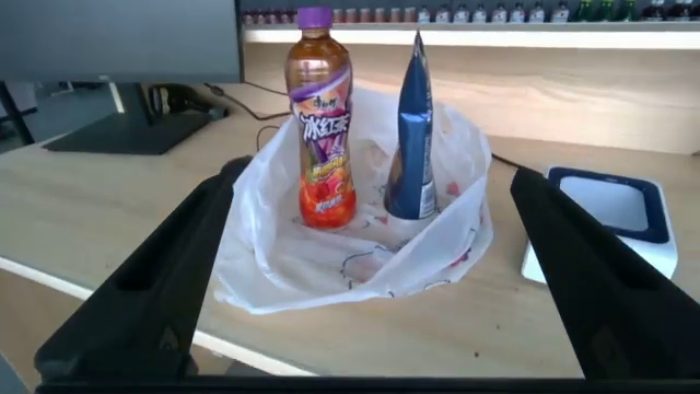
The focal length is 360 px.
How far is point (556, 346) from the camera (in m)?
0.274
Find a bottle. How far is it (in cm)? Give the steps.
Location: (319, 69)
Opposite edges: (297, 118), (350, 116)
Span in the image = √((350 − 297)² + (118 − 116)²) = 53 px
Actual span ≈ 5.0 cm
Distance = focal length × actual span / span in the image = 360 × 5.0 / 53 = 34.0 cm
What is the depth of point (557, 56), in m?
0.536
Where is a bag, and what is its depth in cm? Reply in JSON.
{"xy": [290, 266], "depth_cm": 32.5}
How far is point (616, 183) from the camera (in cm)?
34.3
